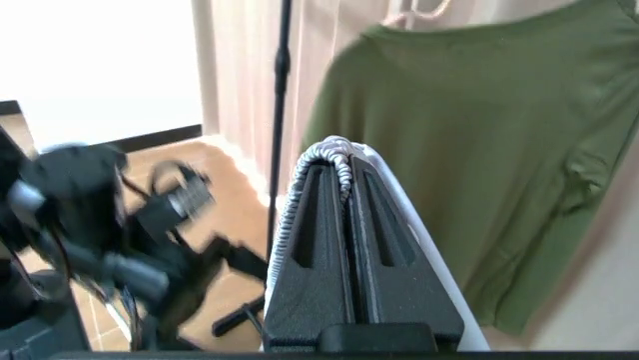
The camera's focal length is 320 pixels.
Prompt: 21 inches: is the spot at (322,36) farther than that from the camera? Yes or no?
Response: Yes

